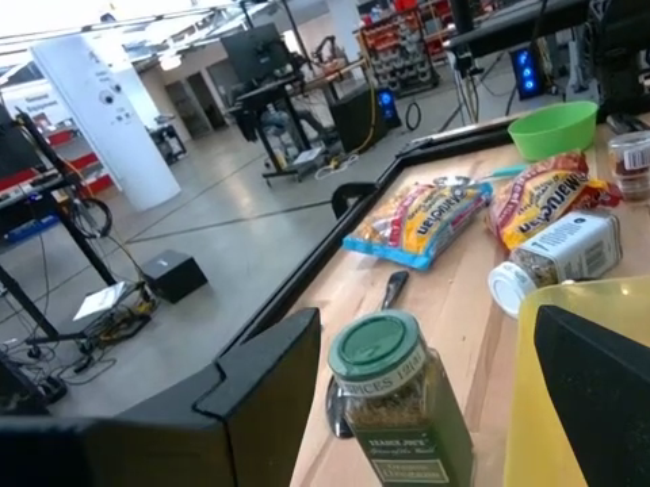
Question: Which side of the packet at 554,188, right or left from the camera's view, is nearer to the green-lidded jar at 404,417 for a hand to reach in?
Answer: left

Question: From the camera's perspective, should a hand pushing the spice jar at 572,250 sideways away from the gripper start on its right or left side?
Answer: left

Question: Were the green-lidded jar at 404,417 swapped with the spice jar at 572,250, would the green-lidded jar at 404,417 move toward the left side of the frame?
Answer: no

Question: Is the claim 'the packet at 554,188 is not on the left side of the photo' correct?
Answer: yes

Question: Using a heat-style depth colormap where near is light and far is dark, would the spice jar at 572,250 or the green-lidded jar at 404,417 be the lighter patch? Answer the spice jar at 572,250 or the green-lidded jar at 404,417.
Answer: the green-lidded jar

